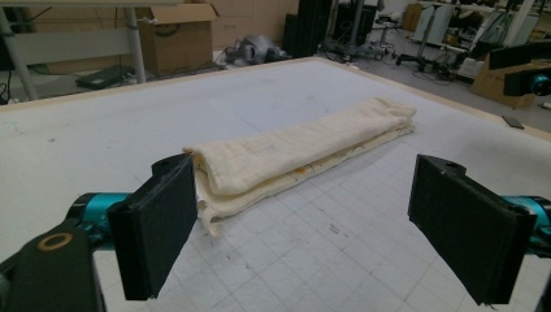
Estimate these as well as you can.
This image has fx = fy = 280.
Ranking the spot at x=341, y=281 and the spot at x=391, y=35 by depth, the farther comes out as the spot at x=391, y=35.
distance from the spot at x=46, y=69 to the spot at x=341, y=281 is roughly 9 feet
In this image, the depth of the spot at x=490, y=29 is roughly 11 feet.
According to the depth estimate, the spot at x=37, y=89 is 6 feet from the camera.
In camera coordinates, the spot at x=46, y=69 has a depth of 7 feet.
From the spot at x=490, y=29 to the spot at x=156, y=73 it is 12 feet.
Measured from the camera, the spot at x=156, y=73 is 8 feet away.
